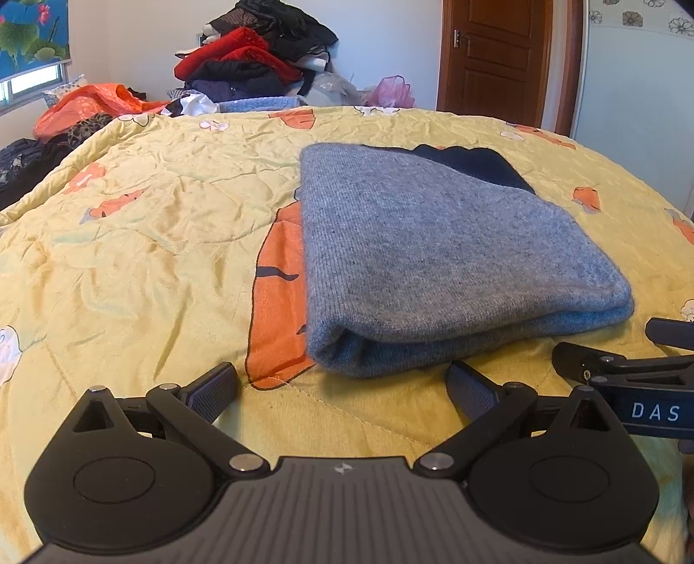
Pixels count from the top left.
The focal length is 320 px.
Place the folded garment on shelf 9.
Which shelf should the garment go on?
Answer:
It should go on shelf 9.
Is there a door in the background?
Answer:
Yes, there is a brown door in the background.
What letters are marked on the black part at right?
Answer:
DAS
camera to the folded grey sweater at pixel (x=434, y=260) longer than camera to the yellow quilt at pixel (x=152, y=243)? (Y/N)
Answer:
N
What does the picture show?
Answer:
A black gripper faces a folded grey garment on a yellow bedspread, with piled clothes and a wooden door behind.
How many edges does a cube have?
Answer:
Twelve edges
